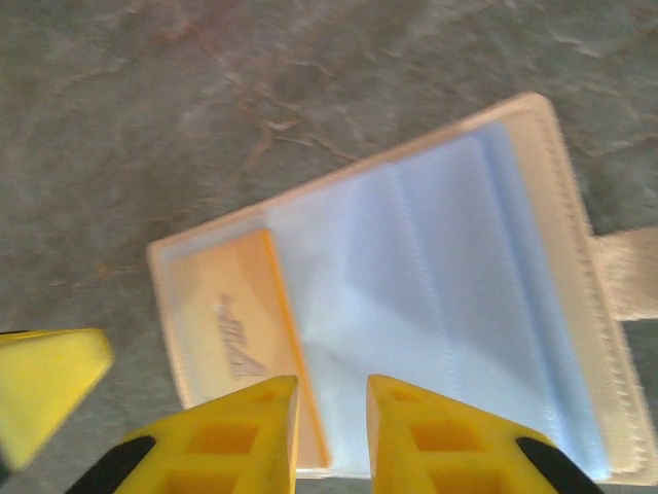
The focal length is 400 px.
camera depth of the surface at (160, 390): 19 cm
point-to-point distance the surface at (270, 307)–the surface at (372, 148): 7 cm
the surface at (606, 427) depth from viewpoint: 10 cm
true distance the surface at (458, 310) to the surface at (606, 427): 5 cm
